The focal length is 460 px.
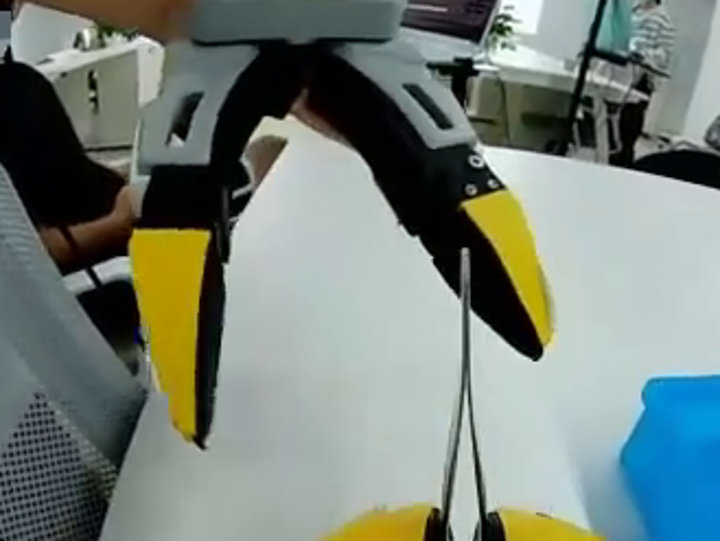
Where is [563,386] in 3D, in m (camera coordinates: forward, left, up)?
(0.252, -0.120, -0.070)

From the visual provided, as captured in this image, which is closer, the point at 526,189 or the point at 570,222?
the point at 570,222

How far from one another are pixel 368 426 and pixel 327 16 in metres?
0.188

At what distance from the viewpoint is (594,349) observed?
0.917 feet

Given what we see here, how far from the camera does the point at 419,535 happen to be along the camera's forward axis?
0.086 m

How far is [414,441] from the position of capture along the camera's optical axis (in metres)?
0.221

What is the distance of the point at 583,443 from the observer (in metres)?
0.214

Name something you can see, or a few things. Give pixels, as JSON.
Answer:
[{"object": "tweezers", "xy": [465, 401]}]

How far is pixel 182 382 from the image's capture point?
3.76 inches

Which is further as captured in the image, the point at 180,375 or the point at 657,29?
the point at 657,29

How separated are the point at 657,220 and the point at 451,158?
0.476m

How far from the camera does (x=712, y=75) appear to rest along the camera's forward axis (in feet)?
10.047

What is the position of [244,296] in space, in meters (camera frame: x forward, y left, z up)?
(0.319, 0.082, -0.017)

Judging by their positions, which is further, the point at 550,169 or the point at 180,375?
the point at 550,169

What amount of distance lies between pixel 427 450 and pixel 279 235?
0.776 feet

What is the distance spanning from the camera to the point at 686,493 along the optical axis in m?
0.139

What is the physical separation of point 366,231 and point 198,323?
1.035 ft

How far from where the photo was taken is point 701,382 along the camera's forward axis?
0.589ft
